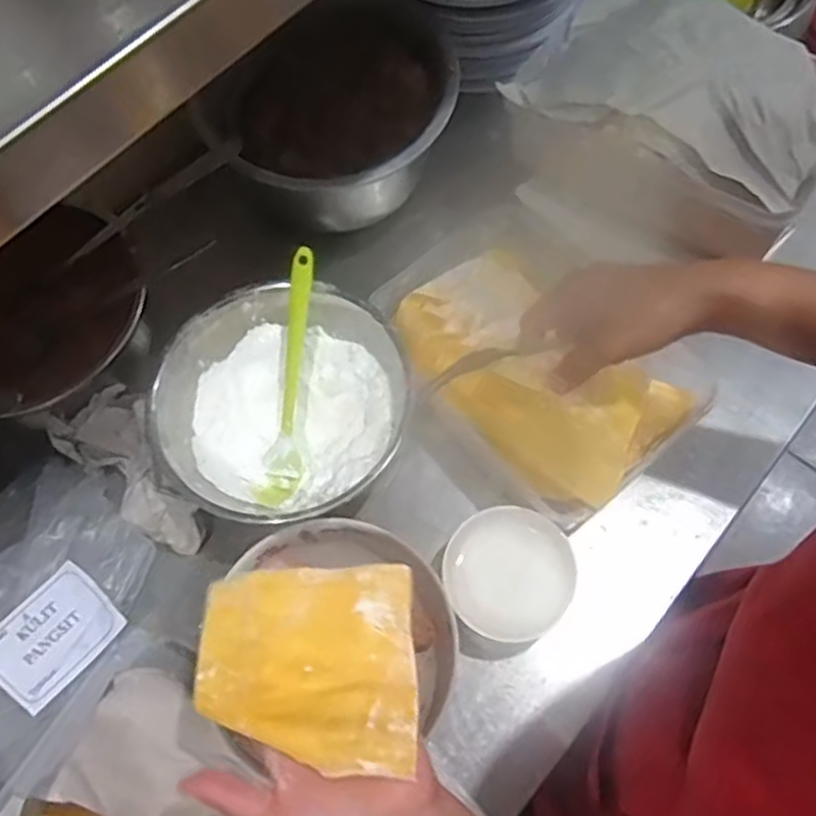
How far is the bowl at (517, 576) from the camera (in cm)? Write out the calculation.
Opposite edges: (512, 506), (512, 646)
Physical span ~ 10.0 cm
Apparent span = 646 - 506 = 140 px
Focal length ~ 740 px
Distance = focal length * physical span / apparent span = 740 * 10.0 / 140 = 52.9 cm
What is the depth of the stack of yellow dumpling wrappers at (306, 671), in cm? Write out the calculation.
Opposite edges: (194, 671), (416, 671)
Physical span ~ 12.1 cm
Apparent span = 416 - 194 = 222 px
Distance = focal length * physical span / apparent span = 740 * 12.1 / 222 = 40.3 cm
